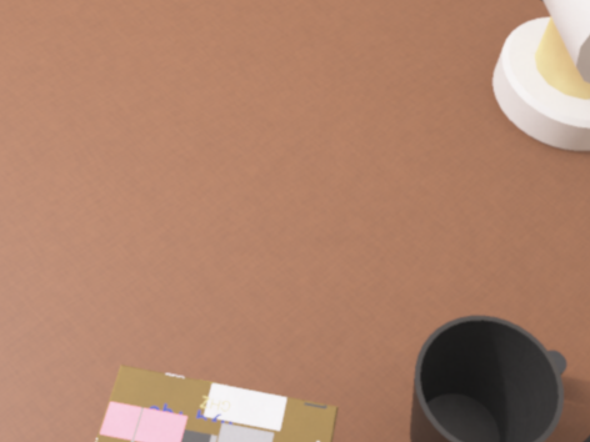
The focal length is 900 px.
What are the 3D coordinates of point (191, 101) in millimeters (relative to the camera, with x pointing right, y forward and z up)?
(-76, 675, 88)

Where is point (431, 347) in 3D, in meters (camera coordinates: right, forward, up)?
(0.076, 0.496, -0.071)

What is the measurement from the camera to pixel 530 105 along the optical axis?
0.662m

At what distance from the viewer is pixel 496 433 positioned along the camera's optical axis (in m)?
0.542

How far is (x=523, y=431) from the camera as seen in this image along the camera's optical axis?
508mm

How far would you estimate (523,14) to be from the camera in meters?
0.765

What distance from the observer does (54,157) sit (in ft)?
2.085

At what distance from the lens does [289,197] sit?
0.633 meters

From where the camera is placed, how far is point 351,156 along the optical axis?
2.163 ft

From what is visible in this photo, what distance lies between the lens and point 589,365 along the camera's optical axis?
1.895 feet

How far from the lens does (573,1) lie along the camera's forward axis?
1.960ft
